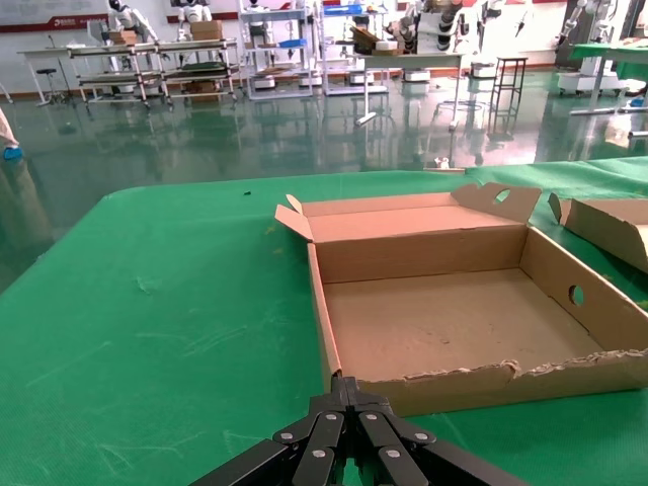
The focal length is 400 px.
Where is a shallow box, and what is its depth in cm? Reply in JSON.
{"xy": [451, 306], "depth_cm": 39.4}
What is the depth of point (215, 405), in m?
0.30
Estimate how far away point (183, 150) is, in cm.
322.0
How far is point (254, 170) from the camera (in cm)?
267.5
